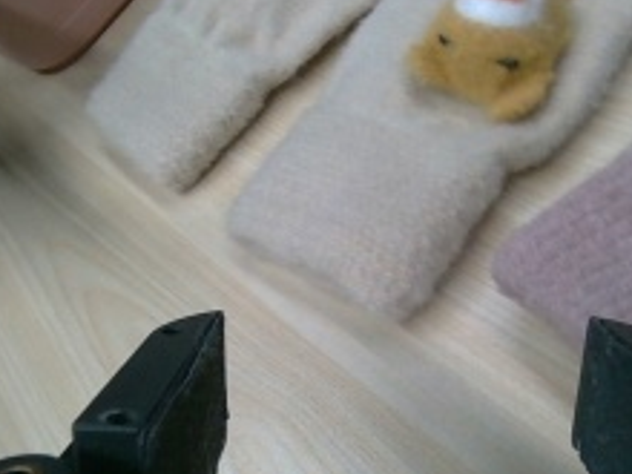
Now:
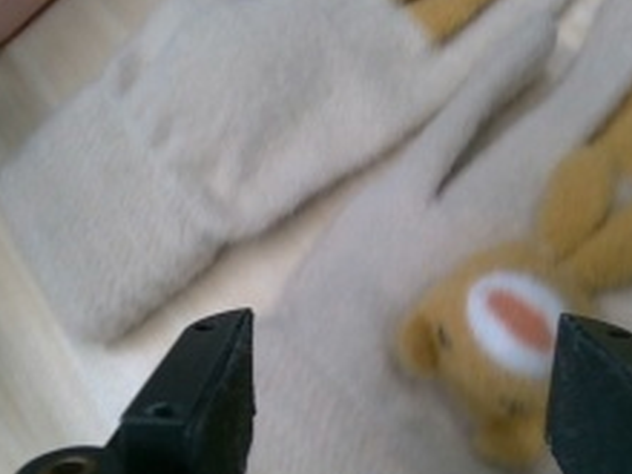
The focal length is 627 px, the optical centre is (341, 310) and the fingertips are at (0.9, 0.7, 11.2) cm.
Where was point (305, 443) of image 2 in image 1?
[352, 159]
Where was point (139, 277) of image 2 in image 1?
[205, 117]
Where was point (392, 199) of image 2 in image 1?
[393, 0]
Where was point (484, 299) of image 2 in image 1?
out of view
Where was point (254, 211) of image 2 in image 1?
[289, 53]
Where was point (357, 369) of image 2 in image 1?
[384, 102]
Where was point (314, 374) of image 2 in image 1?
[350, 120]
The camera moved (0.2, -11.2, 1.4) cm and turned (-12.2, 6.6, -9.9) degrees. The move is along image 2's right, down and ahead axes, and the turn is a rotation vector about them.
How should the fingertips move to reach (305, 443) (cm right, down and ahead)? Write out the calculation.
In image 1: (352, 159)
Lens distortion: small
Without the rotation = (352, 159) rotated by (12.2, -6.6, 9.9) degrees = (318, 6)
Parallax in y = 6 - 443 = -437 px
Pixels from centre = 6 - 310 = -304 px
Depth = (focal length * move down - pixels from centre * move ahead) / parallax = (627 * (-11.2) - (-304) * 1.4) / (-437) = (-7022.4 - (-425.6)) / (-437) = -6596.8 / (-437) = 15.1 cm
Right of the camera = (x - centre x) * depth / focal length = (305 - 341) * 15.1 / 627 = -0.9 cm
Down from the camera = (y - centre y) * depth / focal length = (443 - 310) * 15.1 / 627 = 3.2 cm
From the fingertips = (right, down, depth) - fingertips = (-0.9, 3.2, 15.1) - (0.9, 0.7, 11.2) = (-1.8, 2.5, 3.9) cm
Between the fingers? no
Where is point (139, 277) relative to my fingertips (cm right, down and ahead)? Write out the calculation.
In image 1: (205, 117)
Lens distortion: small
Without the rotation = (205, 117) rotated by (12.2, -6.6, 9.9) degrees = (162, -82)
Parallax in y = -82 - 277 = -359 px
Pixels from centre = -82 - 310 = -392 px
Depth = (focal length * move down - pixels from centre * move ahead) / parallax = (627 * (-11.2) - (-392) * 1.4) / (-359) = (-7022.4 - (-548.8)) / (-359) = -6473.6 / (-359) = 18.0 cm
Right of the camera = (x - centre x) * depth / focal length = (139 - 341) * 18.0 / 627 = -5.8 cm
Down from the camera = (y - centre y) * depth / focal length = (277 - 310) * 18.0 / 627 = -0.9 cm
From the fingertips = (right, down, depth) - fingertips = (-5.8, -0.9, 18.0) - (0.9, 0.7, 11.2) = (-6.7, -1.6, 6.8) cm
Between the fingers? no
